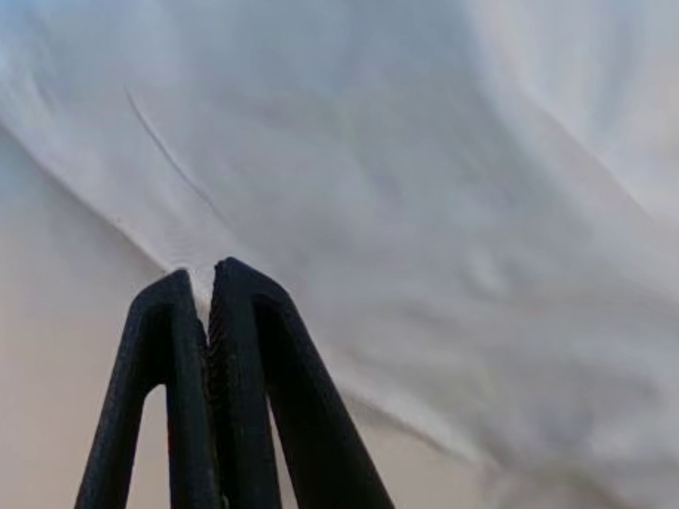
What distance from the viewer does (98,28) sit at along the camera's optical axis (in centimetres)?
21.5

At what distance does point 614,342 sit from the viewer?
12.56 inches

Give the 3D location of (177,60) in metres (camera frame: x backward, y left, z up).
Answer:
(-0.224, 0.038, 0.045)

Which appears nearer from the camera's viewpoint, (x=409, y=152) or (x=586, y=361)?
(x=409, y=152)

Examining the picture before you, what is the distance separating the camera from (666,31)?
1.015 ft

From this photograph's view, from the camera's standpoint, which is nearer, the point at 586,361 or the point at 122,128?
the point at 122,128

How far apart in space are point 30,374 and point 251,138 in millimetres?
83

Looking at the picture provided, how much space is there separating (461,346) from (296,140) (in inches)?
3.68

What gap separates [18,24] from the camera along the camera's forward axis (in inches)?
8.15

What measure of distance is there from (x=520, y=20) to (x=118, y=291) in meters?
0.124

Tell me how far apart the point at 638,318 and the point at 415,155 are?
0.107 m

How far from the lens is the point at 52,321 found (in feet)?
0.811

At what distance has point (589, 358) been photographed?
31.8cm

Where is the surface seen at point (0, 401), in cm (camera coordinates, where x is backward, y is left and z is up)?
(-23.2, 8.5, -3.7)

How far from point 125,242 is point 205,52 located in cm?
6.5

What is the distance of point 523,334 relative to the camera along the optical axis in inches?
11.97

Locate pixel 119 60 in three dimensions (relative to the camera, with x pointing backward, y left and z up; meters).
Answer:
(-0.220, 0.050, 0.044)

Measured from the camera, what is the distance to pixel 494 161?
259mm

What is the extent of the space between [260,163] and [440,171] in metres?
0.046

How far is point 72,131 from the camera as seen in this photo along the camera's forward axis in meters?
0.222
